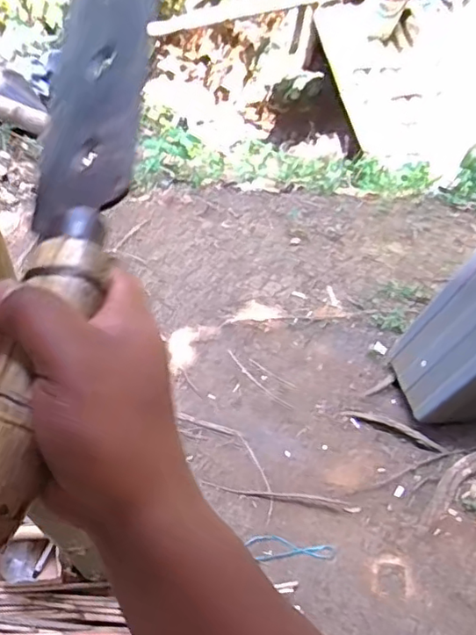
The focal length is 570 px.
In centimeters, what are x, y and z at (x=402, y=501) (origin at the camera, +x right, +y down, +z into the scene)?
(49.8, 56.5, 174.2)

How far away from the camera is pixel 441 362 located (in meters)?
1.75

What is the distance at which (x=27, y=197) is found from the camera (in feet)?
9.00

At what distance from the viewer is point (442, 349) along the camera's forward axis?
69.23 inches

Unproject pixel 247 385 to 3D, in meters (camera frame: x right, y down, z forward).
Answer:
(0.028, 0.229, 1.898)

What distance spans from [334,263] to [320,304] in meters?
0.25

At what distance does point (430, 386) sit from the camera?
1780 millimetres

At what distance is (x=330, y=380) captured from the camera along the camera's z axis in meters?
1.96

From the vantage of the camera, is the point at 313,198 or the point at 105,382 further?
the point at 313,198

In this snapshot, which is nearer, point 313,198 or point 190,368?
point 190,368

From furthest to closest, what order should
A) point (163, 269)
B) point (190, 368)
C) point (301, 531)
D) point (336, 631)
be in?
point (163, 269) → point (190, 368) → point (301, 531) → point (336, 631)

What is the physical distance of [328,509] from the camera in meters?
1.69

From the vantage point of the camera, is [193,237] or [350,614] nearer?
[350,614]

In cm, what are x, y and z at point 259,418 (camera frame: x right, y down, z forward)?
(6.8, 32.7, 182.9)

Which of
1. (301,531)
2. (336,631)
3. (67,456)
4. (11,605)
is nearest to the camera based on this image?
(67,456)

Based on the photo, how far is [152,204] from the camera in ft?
7.60

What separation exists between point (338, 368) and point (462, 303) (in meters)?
0.44

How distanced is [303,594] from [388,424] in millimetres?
624

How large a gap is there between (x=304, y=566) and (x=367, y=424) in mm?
522

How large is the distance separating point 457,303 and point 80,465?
65.36 inches

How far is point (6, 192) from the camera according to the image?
8.981 feet

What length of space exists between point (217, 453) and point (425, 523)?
64.6 cm

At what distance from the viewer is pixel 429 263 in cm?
236.8
